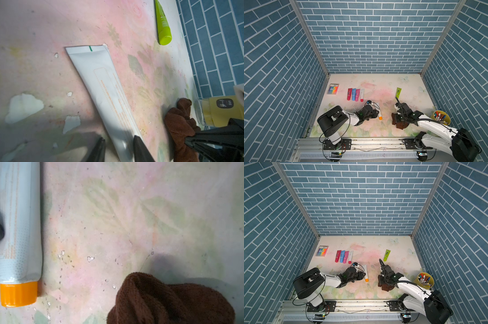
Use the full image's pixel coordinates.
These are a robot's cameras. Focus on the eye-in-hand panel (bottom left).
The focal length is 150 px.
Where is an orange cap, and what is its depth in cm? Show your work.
Pixel: (18, 294)
Endpoints: (18, 284), (20, 306)
Size in the image = sqrt((20 - 18)^2 + (306 - 284)^2) = 22 px
Physical size ≈ 2.0 cm
Distance = focal length * physical size / size in the image = 150 * 2.0 / 22 = 13.6 cm
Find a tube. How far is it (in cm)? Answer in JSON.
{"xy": [18, 208], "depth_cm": 13.3}
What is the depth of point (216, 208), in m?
0.101
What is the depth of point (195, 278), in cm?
10.8
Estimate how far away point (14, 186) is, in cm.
13.3
